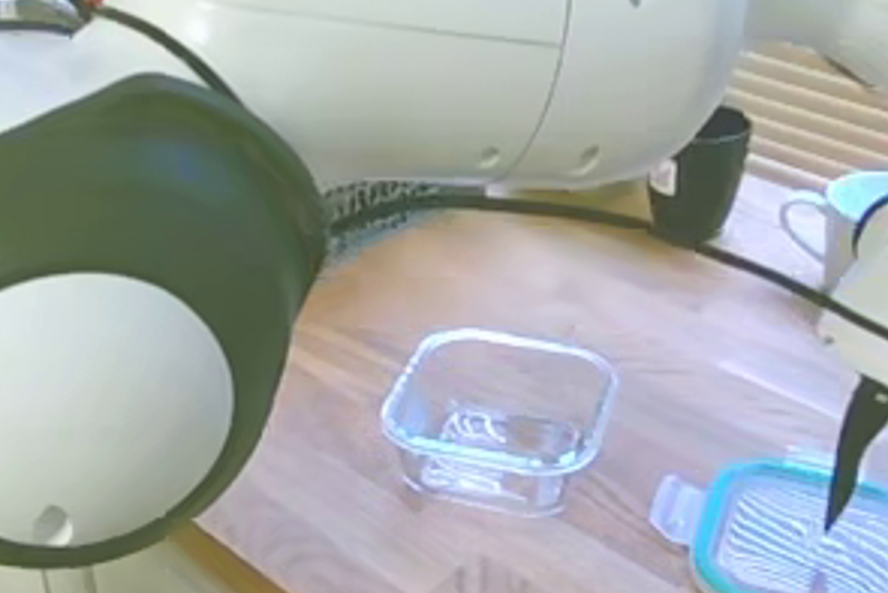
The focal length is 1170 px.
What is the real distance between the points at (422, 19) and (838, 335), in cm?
35.8
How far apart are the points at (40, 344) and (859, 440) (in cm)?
47.0
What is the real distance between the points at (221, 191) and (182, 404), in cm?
4.9
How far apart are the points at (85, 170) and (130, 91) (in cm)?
2.4
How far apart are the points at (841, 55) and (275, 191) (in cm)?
32.7
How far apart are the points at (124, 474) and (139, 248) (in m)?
0.051
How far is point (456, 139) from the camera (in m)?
0.326
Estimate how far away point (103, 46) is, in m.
0.299
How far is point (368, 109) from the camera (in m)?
0.309
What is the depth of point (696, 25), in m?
0.325
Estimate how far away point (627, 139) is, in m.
0.337
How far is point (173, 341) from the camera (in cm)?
25.5
